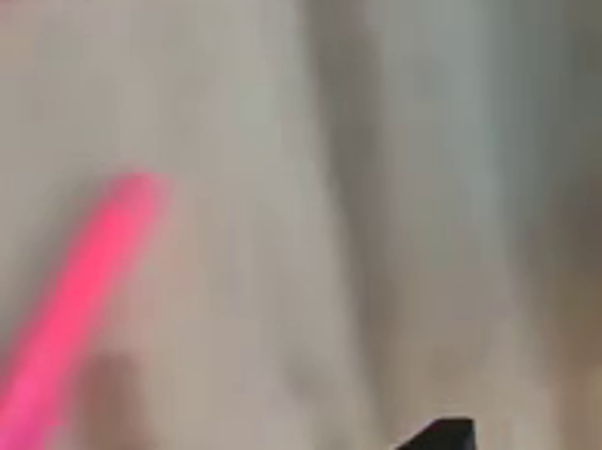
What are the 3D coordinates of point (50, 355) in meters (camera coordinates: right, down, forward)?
(-0.059, 0.033, 0.273)

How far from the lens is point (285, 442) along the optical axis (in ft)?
0.874

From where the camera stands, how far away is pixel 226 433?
10.63 inches

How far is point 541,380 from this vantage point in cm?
25.1

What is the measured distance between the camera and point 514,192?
0.831 ft

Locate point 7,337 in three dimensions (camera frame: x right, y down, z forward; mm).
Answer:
(-71, 29, 284)

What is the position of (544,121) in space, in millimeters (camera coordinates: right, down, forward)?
(62, -27, 252)

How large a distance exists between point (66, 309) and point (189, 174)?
4.5cm

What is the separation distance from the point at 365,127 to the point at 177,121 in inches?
1.88

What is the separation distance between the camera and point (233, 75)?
0.271 m

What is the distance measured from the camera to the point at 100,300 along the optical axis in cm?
27.6

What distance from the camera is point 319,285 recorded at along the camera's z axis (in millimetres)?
265

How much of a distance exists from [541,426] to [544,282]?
0.038 m

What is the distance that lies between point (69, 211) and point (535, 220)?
11.8 cm

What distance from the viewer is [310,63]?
0.266 m

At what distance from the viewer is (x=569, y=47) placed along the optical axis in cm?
25.0

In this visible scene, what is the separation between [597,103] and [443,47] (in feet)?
0.137
